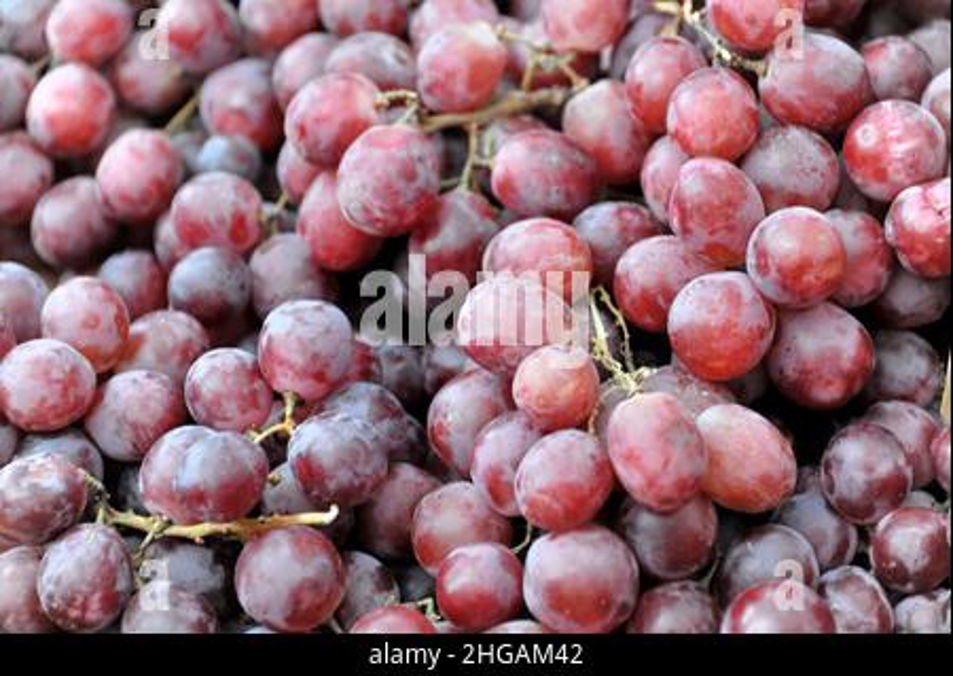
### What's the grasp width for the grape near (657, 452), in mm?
19 mm

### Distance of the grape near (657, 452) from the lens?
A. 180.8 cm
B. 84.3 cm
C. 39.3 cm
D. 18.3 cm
C.

